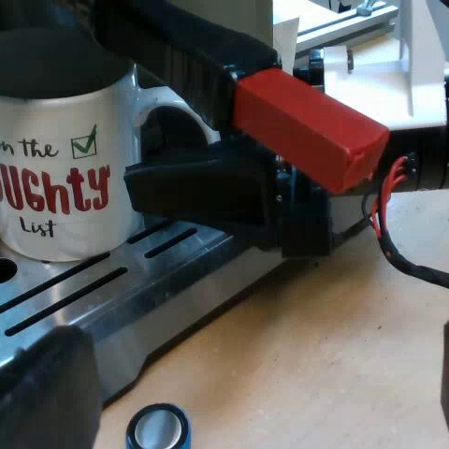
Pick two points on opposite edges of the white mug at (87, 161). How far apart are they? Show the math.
Actual span ~ 11.6 cm
Edge pixels: (49, 28), (112, 249)
Span in pixels = sqrt((112 - 49)**2 + (249 - 28)**2) = 230 px
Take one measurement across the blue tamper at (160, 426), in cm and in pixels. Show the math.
Actual span ~ 2.4 cm
Edge pixels: (127, 426), (190, 426)
Span in pixels = 190 - 127 = 63 px
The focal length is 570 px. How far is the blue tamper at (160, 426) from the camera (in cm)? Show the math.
Distance from the camera = focal length * actual span / span in pixels = 570 * 2.4 / 63 = 21.7 cm
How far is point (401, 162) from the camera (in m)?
0.28
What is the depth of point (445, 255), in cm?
41.9
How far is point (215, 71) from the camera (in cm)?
17.4
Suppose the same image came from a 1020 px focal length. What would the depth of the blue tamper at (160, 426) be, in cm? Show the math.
Distance from the camera = focal length * actual span / span in pixels = 1020 * 2.4 / 63 = 38.9 cm
